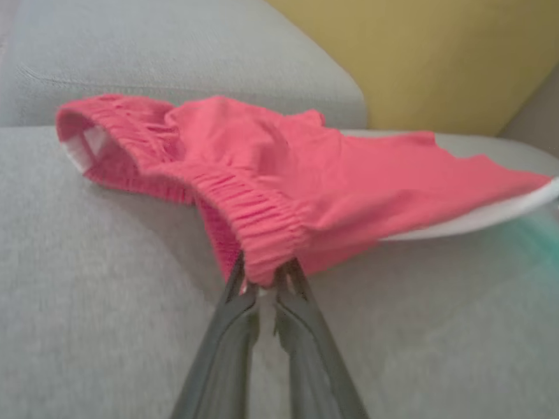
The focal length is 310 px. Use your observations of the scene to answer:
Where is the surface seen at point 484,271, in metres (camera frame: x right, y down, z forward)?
(0.144, 0.044, 0.220)

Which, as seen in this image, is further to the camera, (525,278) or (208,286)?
(525,278)

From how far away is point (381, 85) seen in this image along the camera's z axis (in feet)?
2.017

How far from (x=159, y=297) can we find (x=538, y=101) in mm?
839

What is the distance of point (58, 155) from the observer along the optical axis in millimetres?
198

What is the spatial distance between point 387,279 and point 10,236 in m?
0.204

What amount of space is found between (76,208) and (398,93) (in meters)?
0.579

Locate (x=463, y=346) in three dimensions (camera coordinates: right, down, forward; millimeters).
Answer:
(101, 75, 169)

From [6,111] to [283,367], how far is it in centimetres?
43.0

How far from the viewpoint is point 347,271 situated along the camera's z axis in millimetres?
184

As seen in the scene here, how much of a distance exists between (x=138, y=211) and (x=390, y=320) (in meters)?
0.154

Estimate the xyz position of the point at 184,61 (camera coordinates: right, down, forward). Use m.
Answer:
(-0.128, -0.199, 0.422)

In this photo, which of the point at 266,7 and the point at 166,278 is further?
the point at 266,7

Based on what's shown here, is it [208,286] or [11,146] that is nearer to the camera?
[208,286]

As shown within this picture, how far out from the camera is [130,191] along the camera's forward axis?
18.5 cm

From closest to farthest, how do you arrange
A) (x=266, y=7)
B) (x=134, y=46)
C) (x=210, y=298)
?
1. (x=210, y=298)
2. (x=134, y=46)
3. (x=266, y=7)

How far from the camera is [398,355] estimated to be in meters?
0.153

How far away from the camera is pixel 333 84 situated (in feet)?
1.805

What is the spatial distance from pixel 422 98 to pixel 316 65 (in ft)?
0.643

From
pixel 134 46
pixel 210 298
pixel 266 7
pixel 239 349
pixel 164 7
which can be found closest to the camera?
pixel 239 349

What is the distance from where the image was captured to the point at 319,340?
67mm

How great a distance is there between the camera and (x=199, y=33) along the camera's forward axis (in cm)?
47.7

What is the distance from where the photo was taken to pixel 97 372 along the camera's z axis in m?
0.111
